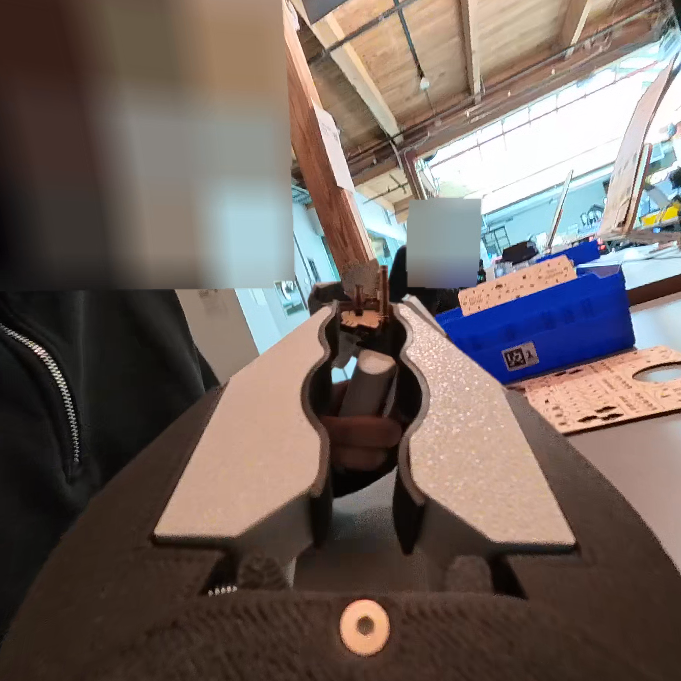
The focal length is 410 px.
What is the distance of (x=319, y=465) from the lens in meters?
0.076

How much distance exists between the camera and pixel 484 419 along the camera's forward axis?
8.4 centimetres

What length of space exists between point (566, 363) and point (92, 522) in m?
0.547

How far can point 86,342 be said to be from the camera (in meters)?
0.272

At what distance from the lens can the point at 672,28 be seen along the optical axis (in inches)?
183.36

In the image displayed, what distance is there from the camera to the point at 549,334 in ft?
1.635

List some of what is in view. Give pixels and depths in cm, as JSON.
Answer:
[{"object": "small light-wood laser-cut assembly", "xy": [361, 304], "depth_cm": 15.1}, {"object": "black zip jacket", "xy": [9, 410], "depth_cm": 22.6}, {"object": "blue bin", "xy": [539, 330], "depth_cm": 50.0}, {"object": "cut-out plywood sheet", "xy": [629, 389], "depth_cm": 35.7}]

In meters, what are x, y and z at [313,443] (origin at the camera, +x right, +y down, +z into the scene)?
(-0.005, 0.020, 0.080)

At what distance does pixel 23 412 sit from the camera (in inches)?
9.08

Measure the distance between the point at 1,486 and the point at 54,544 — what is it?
44mm

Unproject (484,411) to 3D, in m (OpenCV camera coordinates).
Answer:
(0.031, 0.015, 0.086)

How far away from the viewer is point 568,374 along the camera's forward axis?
46.2cm

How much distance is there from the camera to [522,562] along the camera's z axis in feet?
0.193
